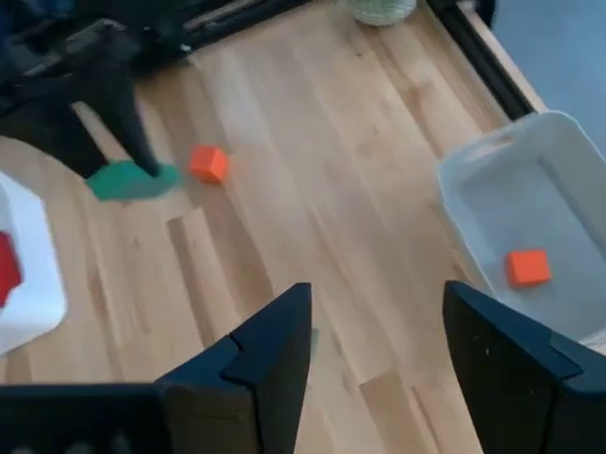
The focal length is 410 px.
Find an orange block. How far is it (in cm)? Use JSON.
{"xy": [528, 266], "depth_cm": 38.6}
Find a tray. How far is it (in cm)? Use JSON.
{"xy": [562, 227], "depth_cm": 42.6}
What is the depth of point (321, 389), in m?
0.40
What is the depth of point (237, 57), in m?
0.54
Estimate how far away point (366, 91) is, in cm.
50.3
